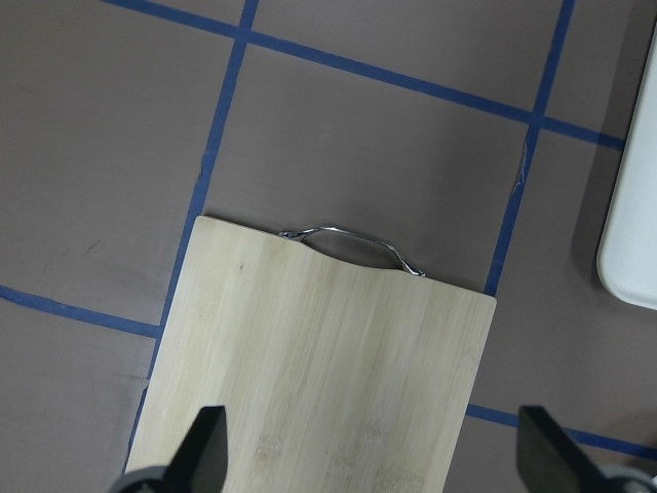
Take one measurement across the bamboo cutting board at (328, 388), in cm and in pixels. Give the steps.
Real span ~ 24.0 cm
Edges: (162, 341), (460, 425)
Span in the image = sqrt((460 - 162)**2 + (425 - 341)**2) = 310 px
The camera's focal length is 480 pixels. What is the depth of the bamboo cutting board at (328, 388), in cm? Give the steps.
Depth = focal length * real span / span in the image = 480 * 24.0 / 310 = 37.2 cm
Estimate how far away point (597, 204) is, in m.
0.386
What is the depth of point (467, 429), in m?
0.387
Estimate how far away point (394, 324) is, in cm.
37.0
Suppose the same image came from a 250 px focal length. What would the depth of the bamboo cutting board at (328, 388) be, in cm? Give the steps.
Depth = focal length * real span / span in the image = 250 * 24.0 / 310 = 19.4 cm
